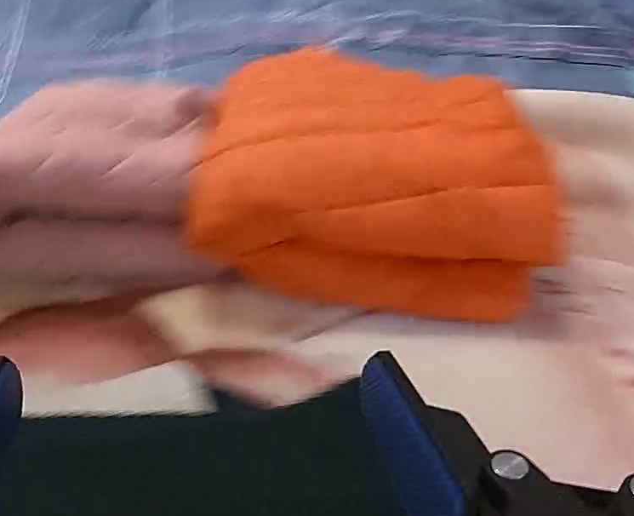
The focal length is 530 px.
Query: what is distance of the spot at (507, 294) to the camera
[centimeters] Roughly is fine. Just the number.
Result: 31
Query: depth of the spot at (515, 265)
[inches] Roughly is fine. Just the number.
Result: 12
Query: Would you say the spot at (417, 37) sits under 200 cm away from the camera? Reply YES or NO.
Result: YES
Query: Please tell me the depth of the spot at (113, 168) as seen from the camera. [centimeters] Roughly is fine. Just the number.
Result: 32
